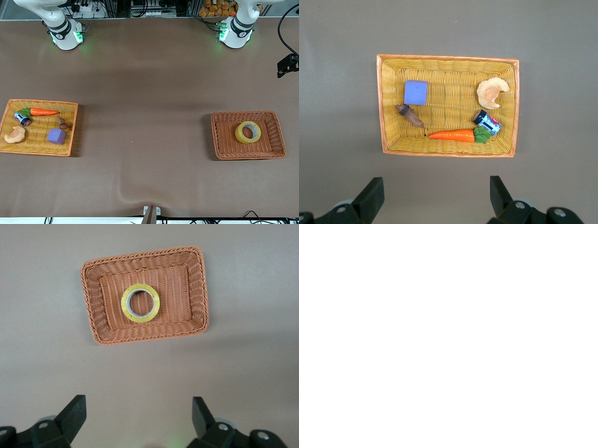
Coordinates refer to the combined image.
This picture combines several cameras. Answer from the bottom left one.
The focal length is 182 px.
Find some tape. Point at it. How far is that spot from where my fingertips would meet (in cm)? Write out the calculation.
Where the fingertips would meet: at (139, 406), depth ≈ 16.4 cm
Tape: at (140, 303), depth ≈ 57.9 cm
Ahead = object depth - fingertip depth = 57.9 - 16.4 = 41.5 cm
Right of the fingertips ≈ -2.4 cm
Down from the fingertips ≈ -17.4 cm
Straight-line distance = √(ahead² + right² + down²) = √(41.5² + (-2.4)² + (-17.4)²) = 45.1 cm
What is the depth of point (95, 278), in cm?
55.4
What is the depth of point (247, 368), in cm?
60.7
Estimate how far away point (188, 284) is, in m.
0.563
